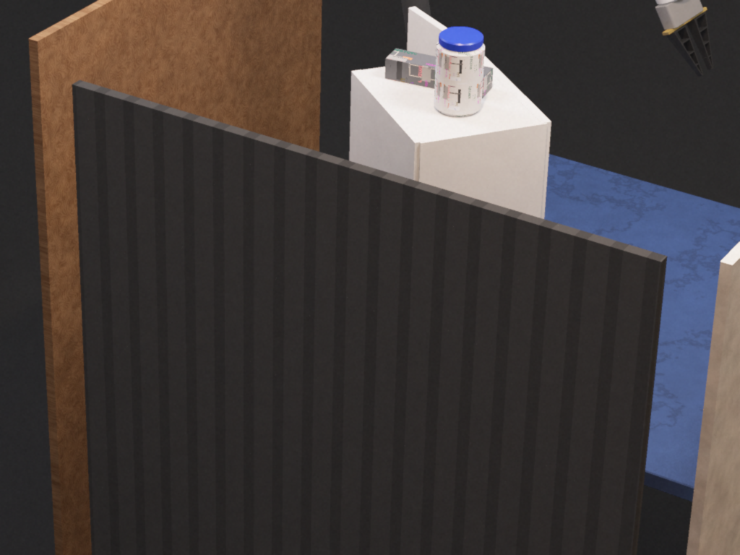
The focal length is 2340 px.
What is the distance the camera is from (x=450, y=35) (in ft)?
12.765

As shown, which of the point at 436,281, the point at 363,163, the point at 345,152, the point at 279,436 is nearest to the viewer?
the point at 436,281

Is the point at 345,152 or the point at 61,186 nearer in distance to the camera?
the point at 61,186

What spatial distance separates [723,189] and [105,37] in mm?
2646

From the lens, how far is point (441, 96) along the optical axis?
12.863 feet

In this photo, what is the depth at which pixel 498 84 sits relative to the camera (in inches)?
159.20

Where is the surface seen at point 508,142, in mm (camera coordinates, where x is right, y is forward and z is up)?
(231, 3907, 226)

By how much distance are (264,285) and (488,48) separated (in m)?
3.690

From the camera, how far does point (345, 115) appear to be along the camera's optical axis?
6.845 metres

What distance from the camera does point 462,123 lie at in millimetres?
3908

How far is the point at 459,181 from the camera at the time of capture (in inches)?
153.91

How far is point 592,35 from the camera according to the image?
7386 mm

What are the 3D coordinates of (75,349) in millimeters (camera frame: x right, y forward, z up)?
(-570, 4526, -139)

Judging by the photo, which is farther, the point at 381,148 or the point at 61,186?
the point at 61,186

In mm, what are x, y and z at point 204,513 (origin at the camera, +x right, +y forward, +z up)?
(-284, 4002, -404)

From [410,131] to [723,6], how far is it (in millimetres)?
3947

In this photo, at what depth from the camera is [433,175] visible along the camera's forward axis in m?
3.884

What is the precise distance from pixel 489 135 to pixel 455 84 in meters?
0.102

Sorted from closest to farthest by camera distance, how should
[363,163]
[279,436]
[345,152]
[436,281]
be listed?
[436,281] < [279,436] < [363,163] < [345,152]

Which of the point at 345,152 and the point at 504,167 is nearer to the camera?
the point at 504,167

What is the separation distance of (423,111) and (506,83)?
0.619ft

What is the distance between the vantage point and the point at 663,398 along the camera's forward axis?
4035mm

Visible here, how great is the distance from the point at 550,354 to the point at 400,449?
0.359m
